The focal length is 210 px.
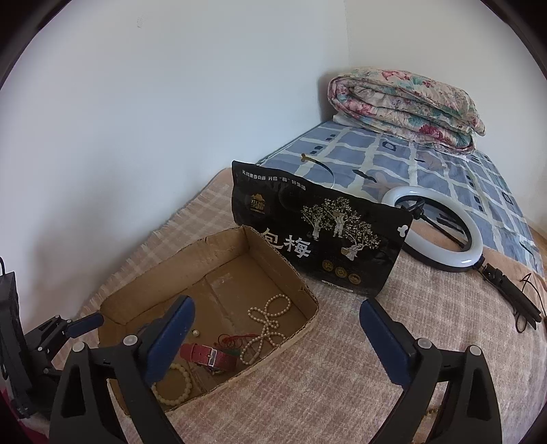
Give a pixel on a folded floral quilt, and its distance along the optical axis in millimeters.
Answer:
(403, 102), 633 millimeters

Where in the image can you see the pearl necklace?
(267, 321)

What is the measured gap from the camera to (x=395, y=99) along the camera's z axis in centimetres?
64.8

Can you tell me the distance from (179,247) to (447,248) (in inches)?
20.09

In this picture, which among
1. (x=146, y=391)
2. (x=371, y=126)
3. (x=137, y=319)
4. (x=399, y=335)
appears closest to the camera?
(x=146, y=391)

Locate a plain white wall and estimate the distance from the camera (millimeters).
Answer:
(136, 119), 280 millimeters

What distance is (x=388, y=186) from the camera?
18.24 inches

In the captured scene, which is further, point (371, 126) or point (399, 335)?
point (371, 126)

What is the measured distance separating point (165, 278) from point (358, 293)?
0.267 m

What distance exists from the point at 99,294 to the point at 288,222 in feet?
1.228

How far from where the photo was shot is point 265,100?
0.550 meters

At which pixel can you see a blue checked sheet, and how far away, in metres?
(392, 160), 0.577 metres

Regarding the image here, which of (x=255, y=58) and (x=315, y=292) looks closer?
(x=315, y=292)

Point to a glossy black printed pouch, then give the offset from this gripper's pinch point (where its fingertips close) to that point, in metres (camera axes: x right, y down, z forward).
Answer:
(317, 239), offset (0.052, -0.033, 0.129)

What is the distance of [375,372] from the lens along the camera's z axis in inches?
7.51

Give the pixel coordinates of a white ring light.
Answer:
(434, 232)

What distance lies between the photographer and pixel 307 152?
2.141 feet

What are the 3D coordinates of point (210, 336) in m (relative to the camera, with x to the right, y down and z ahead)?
(-0.083, 0.129, 0.240)

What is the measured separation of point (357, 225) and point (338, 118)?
2.810 ft

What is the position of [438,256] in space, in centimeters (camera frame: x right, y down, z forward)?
(26.6, 3.3, 26.5)

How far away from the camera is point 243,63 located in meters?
0.414

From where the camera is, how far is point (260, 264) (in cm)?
31.0

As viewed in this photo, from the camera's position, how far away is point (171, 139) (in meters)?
0.365
